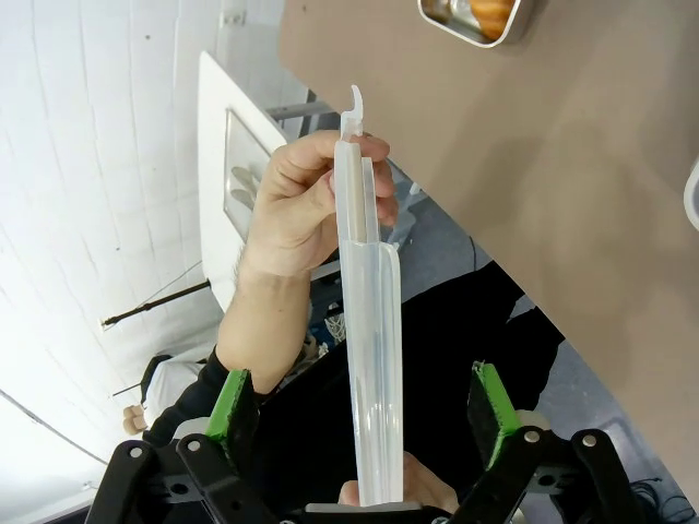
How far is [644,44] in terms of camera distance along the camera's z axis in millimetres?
259

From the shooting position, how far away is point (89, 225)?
6.087 feet

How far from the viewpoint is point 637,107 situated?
0.968 ft

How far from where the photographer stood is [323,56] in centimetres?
63.8

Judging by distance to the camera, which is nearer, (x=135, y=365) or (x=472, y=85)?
(x=472, y=85)

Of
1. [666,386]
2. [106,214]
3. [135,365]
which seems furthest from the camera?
[135,365]

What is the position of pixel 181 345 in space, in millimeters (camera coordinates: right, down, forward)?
(-1516, 737, 3342)

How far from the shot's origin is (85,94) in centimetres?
135.5

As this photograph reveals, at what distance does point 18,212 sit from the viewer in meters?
1.468

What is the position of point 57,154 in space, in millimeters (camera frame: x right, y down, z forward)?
(-1361, -515, 1447)

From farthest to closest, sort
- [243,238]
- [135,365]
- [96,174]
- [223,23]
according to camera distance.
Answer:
1. [135,365]
2. [96,174]
3. [223,23]
4. [243,238]

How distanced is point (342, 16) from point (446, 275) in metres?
1.543

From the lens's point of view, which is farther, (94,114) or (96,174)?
(96,174)

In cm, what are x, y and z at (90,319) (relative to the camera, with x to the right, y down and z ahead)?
(-179.3, 38.0, 232.8)

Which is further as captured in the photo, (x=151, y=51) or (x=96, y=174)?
(x=96, y=174)

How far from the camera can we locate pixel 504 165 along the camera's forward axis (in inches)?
17.82

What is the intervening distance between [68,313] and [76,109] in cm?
142.6

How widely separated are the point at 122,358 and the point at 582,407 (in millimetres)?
3248

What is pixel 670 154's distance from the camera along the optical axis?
0.931ft

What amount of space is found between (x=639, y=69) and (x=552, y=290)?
0.289m

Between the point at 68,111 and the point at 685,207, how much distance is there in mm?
1998

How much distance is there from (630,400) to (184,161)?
2.201 metres

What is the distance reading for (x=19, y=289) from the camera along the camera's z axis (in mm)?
1743
